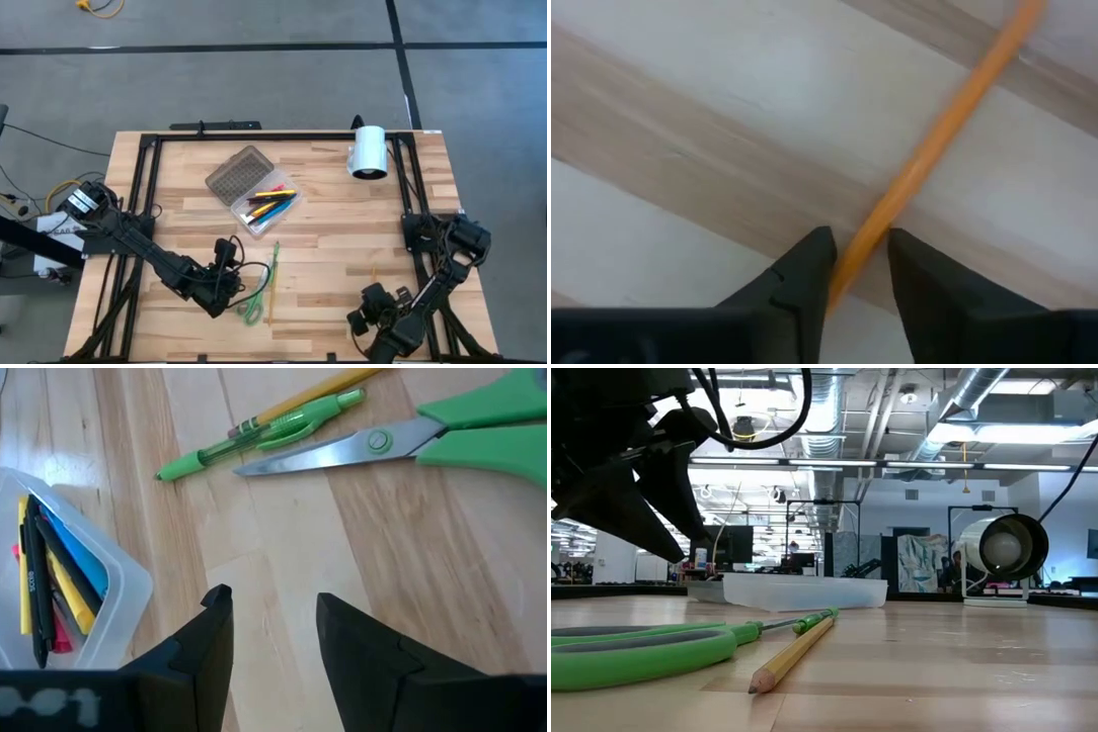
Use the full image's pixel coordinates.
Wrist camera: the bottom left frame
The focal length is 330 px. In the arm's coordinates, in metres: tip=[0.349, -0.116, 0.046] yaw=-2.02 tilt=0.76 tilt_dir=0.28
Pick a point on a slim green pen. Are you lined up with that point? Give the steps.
Slim green pen: at (261, 433)
Where the gripper would land if it went straight down: (333, 611)
Gap right in the picture ≈ -0.031 m
Gap up in the picture ≈ 0.096 m
Picture right, in the arm's axes = (cos(yaw), sin(yaw)) = (cos(-2.02), sin(-2.02)) = (-0.434, -0.901)
Picture up, in the arm's axes = (-sin(yaw), cos(yaw)) = (0.901, -0.434)
Move = gap right × picture right + gap up × picture up = -0.031 × (-0.434, -0.901) + 0.096 × (0.901, -0.434) = (0.100, -0.014) m
New position = tip + move = (0.349, -0.116) + (0.100, -0.014) = (0.449, -0.130) m
Length of the move = √(0.100² + (-0.014)²) = 0.101 m
Lined up (within 0.02 m)? 0.101 ≥ 0.02, so no
